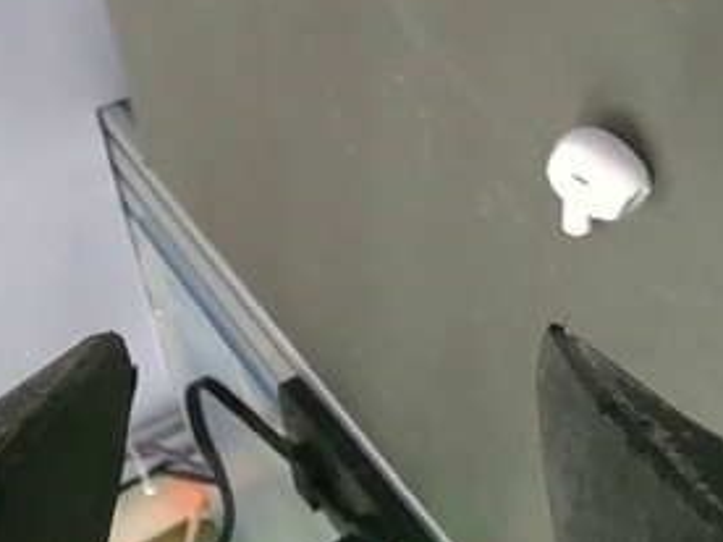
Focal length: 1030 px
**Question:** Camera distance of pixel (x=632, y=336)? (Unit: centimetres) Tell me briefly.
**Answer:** Pixel (x=632, y=336) is at a depth of 21.7 cm.

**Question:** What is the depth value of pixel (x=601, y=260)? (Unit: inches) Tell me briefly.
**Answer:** Seen from the camera, pixel (x=601, y=260) lies at a depth of 8.4 in.

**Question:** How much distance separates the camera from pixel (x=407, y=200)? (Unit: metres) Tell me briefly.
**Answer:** In camera coordinates, pixel (x=407, y=200) has a depth of 0.282 m.

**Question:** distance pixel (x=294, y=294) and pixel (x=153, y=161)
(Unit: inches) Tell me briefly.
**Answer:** The distance from pixel (x=294, y=294) to pixel (x=153, y=161) is 6.0 in.

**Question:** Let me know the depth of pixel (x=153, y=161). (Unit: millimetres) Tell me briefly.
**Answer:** Measured from the camera, pixel (x=153, y=161) is 526 mm away.

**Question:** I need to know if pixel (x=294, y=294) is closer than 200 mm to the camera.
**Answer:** No.

